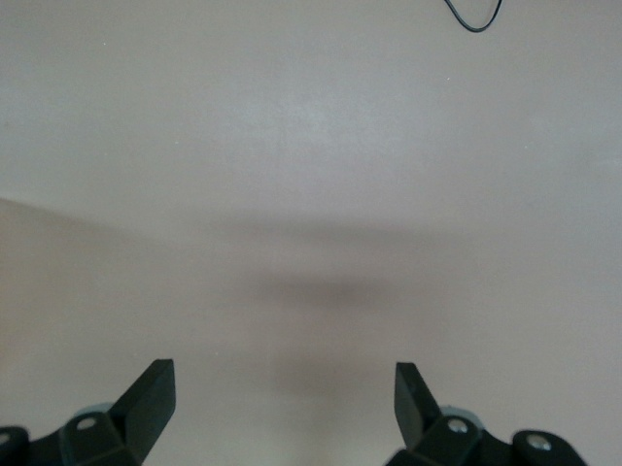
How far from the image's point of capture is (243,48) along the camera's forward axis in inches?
20.83

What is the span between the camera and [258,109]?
54.1 cm

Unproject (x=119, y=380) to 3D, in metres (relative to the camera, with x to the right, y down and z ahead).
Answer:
(-0.332, 0.252, 0.652)

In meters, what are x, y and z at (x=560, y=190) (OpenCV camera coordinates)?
(0.353, -0.057, 0.564)

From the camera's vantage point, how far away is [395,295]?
0.593 m

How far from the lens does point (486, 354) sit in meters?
0.606

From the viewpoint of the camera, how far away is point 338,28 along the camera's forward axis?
527 mm

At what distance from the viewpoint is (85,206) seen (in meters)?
0.561

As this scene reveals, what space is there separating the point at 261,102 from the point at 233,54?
0.072 metres

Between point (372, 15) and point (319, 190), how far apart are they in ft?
0.815

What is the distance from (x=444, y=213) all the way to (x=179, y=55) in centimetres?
43.4

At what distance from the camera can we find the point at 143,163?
1.811ft

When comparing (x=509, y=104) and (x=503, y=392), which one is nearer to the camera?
(x=509, y=104)

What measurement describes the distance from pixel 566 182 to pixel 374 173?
277 mm

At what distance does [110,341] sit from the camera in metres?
0.598

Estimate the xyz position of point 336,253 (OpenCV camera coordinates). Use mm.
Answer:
(30, 36, 581)

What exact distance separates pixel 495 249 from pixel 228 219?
39.8 cm

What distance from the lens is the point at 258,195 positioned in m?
0.562

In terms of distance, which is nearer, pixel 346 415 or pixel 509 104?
pixel 509 104

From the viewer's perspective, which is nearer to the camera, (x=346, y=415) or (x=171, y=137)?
(x=171, y=137)

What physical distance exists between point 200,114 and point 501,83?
0.421m
